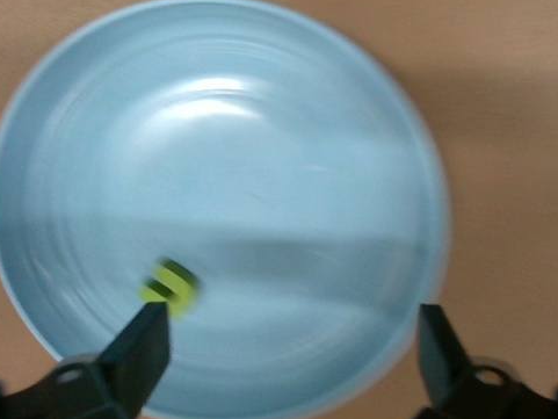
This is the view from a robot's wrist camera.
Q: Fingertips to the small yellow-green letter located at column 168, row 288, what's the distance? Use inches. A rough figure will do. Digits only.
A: 3
